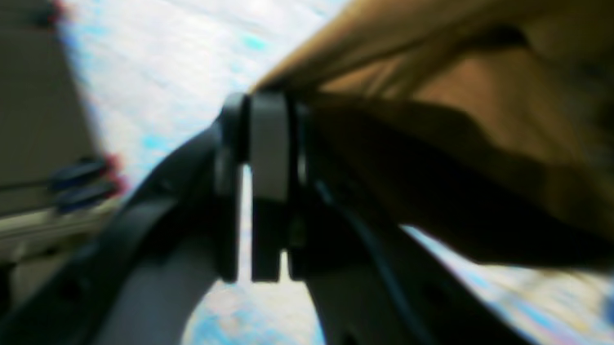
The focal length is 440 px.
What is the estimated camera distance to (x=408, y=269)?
0.068m

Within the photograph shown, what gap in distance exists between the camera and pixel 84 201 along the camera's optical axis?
0.706m

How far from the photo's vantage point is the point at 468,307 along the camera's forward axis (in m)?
0.064

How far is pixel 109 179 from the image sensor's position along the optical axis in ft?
2.341

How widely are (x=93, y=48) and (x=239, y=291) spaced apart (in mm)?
508

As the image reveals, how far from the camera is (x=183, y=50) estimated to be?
52.7cm

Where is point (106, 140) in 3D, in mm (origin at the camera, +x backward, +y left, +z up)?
(-740, 349, 55)

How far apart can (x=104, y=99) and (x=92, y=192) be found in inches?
6.32

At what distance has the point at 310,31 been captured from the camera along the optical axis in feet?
1.237

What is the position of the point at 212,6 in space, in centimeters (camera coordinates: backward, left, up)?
(-46.9, 10.4, 18.2)

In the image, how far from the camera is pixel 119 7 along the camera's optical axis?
63.4 cm

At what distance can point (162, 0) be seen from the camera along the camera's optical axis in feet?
1.776

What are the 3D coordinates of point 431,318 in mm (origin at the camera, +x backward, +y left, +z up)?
(-62, -16, -19)

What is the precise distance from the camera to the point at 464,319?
0.203ft
